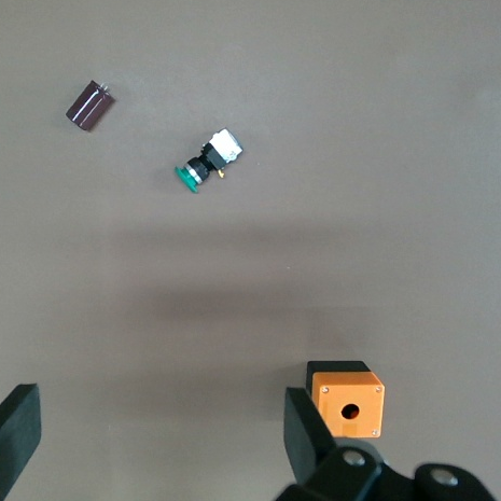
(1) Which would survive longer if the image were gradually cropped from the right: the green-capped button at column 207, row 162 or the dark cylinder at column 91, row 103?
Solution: the dark cylinder
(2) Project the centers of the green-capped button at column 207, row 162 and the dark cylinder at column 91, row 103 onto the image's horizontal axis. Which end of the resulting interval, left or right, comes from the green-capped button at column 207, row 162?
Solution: right
